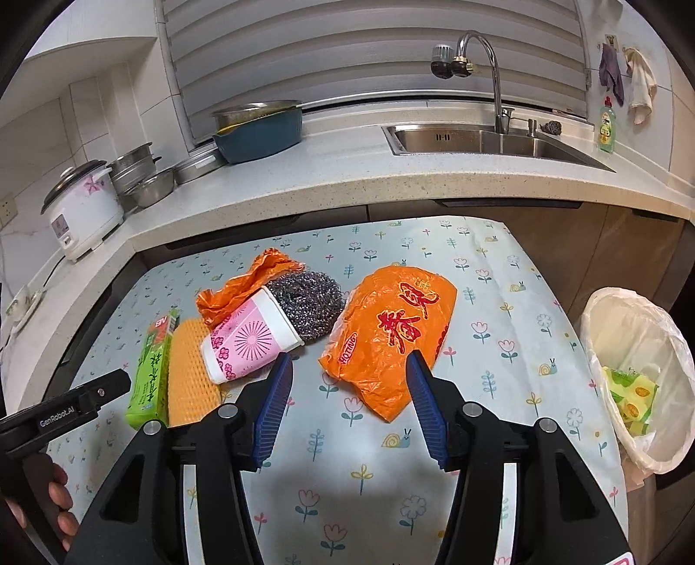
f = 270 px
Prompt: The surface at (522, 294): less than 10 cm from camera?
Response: no

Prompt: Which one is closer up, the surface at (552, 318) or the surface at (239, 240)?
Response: the surface at (552, 318)

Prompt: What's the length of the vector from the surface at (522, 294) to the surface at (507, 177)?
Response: 20.7 cm

